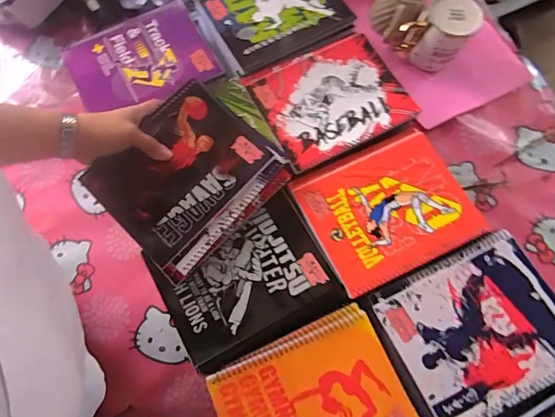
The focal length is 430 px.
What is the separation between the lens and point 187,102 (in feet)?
1.707

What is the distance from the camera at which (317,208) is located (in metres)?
0.569

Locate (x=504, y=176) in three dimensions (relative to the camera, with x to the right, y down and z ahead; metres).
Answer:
(0.332, -0.055, 0.728)

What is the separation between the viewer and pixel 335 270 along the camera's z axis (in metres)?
0.553

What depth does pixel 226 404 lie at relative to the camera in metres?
0.498

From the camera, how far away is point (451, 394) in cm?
54.4

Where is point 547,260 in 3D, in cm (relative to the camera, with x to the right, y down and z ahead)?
(36.8, 6.6, 70.4)

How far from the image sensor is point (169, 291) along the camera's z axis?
20.15 inches

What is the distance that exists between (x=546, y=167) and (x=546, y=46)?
1.770 feet

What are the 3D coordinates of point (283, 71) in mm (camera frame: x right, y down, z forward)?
(5, -199, 607)

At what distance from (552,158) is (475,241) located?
25.3 centimetres

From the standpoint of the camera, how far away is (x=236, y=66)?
600 millimetres

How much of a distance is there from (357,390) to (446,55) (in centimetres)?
51.9

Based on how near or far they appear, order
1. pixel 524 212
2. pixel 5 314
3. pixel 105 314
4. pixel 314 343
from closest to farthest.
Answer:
pixel 5 314 < pixel 314 343 < pixel 105 314 < pixel 524 212

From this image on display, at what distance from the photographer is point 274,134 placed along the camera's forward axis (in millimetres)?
581

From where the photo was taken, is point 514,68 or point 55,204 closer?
point 55,204

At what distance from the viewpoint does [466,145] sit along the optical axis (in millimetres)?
730

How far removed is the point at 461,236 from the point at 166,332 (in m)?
0.402

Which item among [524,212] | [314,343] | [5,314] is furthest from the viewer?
[524,212]

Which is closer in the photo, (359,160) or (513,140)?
(359,160)

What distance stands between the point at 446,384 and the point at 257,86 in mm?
424

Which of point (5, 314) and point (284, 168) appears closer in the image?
point (5, 314)

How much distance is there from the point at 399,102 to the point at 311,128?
0.423 feet
